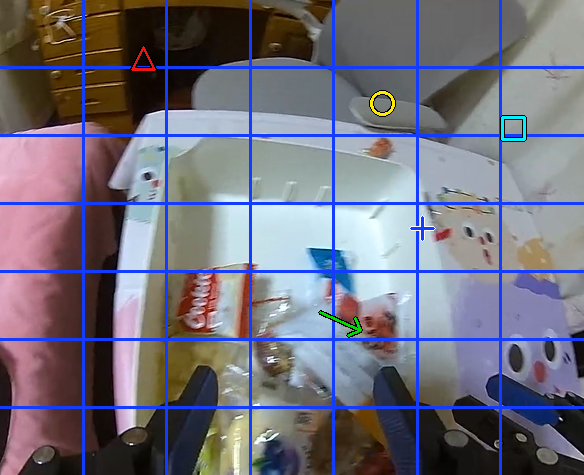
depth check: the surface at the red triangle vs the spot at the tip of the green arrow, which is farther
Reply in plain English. It's the surface at the red triangle.
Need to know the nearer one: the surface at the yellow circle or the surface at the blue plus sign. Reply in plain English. Looks like the surface at the blue plus sign.
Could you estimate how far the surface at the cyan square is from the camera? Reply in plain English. 51.8cm.
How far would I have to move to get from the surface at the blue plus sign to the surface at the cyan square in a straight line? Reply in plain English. Looks like 42.9cm.
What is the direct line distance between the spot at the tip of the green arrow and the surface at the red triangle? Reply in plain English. approx 142.2cm
